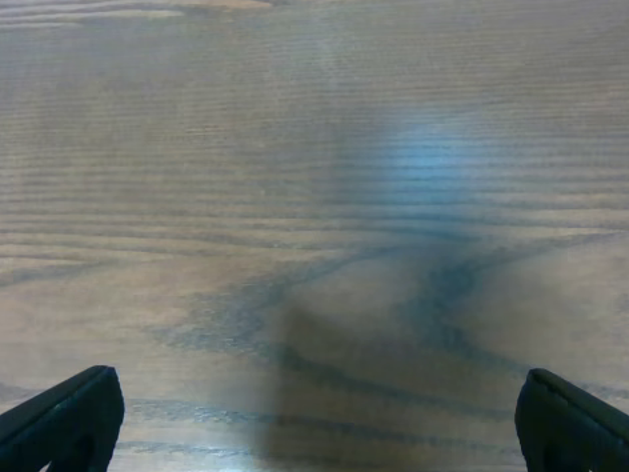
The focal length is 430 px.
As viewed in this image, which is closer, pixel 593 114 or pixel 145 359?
pixel 145 359

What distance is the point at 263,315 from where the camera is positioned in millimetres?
206

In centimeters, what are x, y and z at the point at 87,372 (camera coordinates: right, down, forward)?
(-4.6, 2.8, 8.7)

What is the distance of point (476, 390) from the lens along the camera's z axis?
184 millimetres

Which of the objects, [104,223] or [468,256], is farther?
[104,223]

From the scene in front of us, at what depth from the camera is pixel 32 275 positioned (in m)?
0.225

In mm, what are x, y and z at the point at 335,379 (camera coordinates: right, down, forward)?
(9, 63, 191)

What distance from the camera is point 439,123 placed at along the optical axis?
0.240 m

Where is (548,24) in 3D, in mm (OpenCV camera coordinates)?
(143, -129, 262)

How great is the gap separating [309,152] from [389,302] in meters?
0.094

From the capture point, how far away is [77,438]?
3.15 inches

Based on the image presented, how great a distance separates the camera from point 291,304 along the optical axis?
0.207 m

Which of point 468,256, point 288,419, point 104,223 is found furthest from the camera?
point 104,223

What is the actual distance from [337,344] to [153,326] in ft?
0.292

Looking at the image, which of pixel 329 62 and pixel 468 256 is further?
pixel 329 62

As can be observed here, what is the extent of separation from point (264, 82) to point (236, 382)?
174mm

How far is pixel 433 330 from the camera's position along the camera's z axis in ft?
0.642

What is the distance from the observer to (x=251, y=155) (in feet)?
0.797

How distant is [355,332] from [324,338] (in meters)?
0.014

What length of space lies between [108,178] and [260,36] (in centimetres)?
13.1

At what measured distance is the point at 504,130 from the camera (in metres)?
0.235

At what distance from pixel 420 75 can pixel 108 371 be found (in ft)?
0.757

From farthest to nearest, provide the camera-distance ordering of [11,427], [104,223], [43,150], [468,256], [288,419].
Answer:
[43,150], [104,223], [468,256], [288,419], [11,427]
